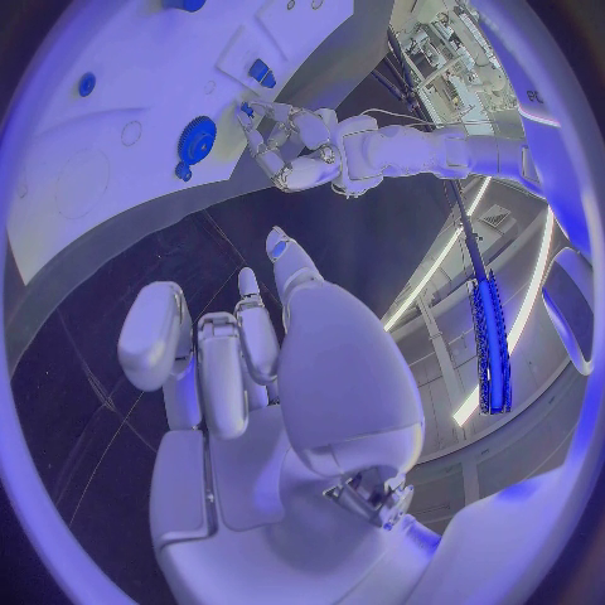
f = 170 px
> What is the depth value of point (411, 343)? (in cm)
I'd estimate 226.6 cm.
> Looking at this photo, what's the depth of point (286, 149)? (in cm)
Approximately 49.8 cm.
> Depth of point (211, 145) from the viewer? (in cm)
18.9 cm or so.
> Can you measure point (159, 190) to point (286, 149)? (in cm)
About 46.2 cm, straight-line.
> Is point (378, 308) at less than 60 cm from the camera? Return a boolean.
false
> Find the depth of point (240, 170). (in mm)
About 362 mm.
